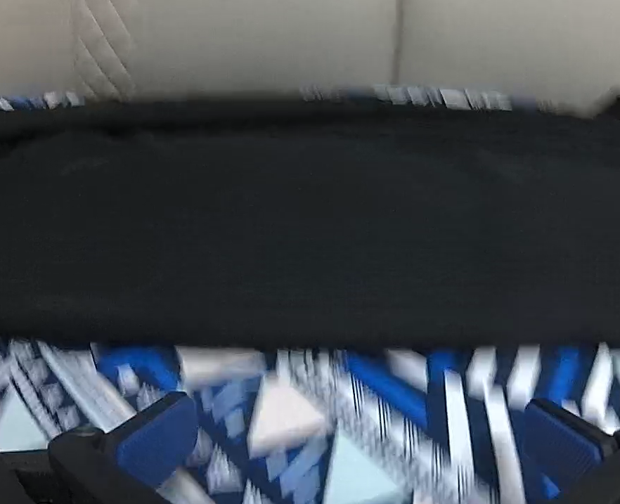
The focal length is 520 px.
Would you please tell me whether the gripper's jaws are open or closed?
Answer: The gripper's jaws are open.
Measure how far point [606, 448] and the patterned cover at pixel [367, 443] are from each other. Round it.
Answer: 0.10 m
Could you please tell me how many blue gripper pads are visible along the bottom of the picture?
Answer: There are two blue gripper pads.
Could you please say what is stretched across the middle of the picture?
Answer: A piece of black fabric
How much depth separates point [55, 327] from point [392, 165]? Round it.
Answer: 0.10 m
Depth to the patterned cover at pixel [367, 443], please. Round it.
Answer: 0.17 m
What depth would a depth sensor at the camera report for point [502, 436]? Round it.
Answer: 0.17 m
